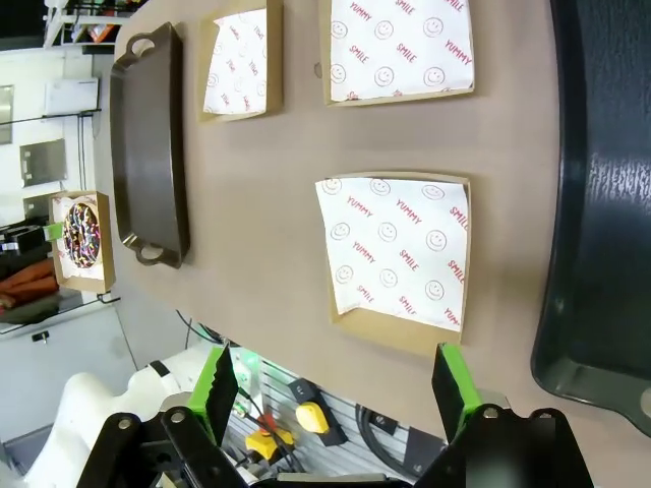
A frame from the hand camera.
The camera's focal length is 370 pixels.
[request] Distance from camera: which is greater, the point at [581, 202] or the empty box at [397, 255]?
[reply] The empty box at [397, 255]
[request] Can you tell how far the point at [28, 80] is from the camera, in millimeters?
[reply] About 2631 millimeters
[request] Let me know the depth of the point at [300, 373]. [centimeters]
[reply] About 45.1 centimeters
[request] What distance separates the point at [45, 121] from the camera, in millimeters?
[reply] About 2882 millimeters
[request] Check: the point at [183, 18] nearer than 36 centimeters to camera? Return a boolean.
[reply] False
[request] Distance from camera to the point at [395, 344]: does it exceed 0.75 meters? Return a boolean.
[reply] False
